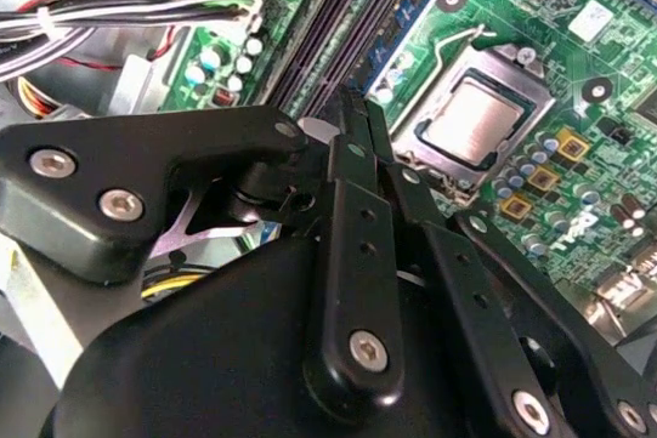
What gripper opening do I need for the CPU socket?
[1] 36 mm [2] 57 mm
[2] 57 mm
